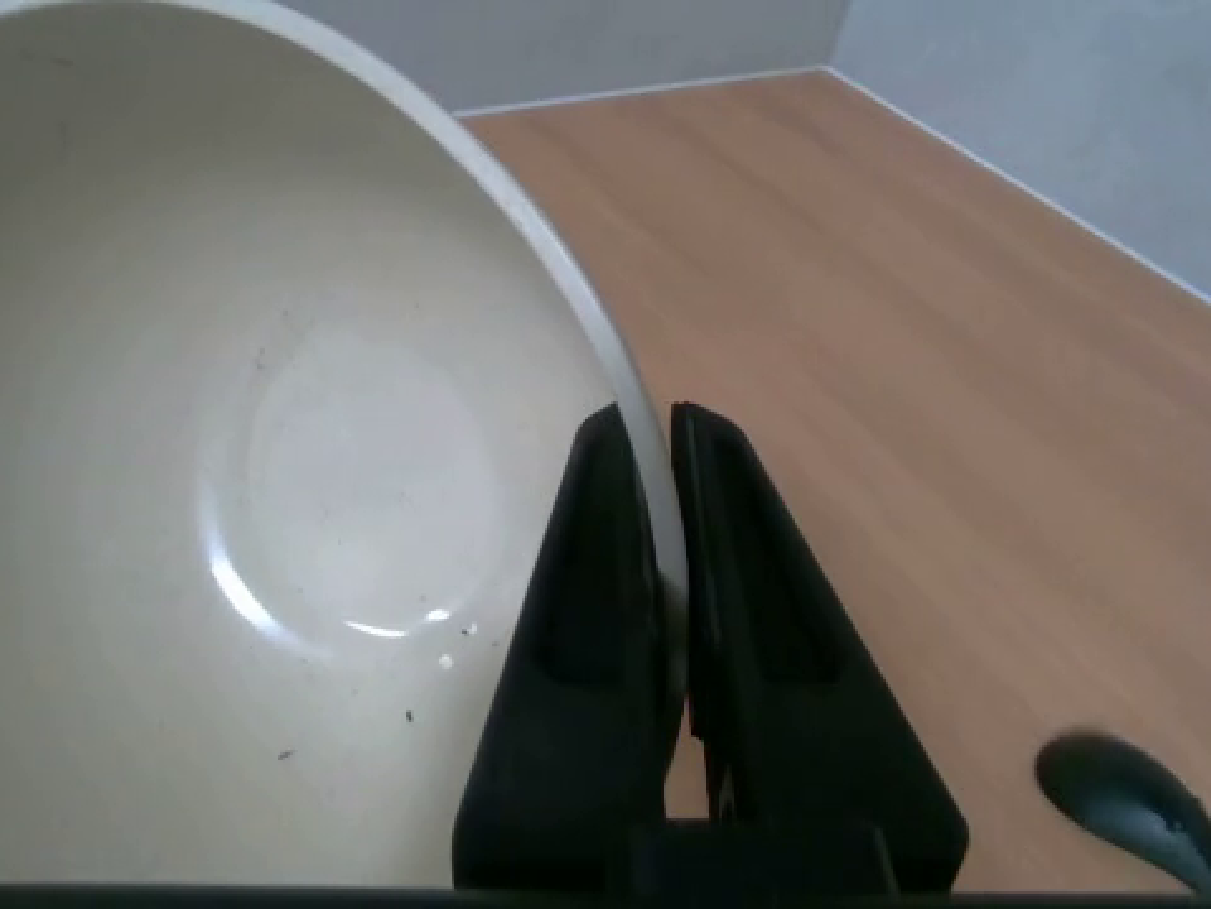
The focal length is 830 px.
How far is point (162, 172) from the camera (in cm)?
13.8
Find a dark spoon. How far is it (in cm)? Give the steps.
Location: (1144, 804)
Edges: (1129, 853), (1177, 781)
Size in the image = √((1177 - 1129)² + (853 - 781)²) = 87 px
Real size ≈ 3.1 cm
Distance = focal length · real size / size in the image = 830 · 3.1 / 87 = 29.6 cm
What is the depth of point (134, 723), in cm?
15.9
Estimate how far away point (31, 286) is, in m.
0.146
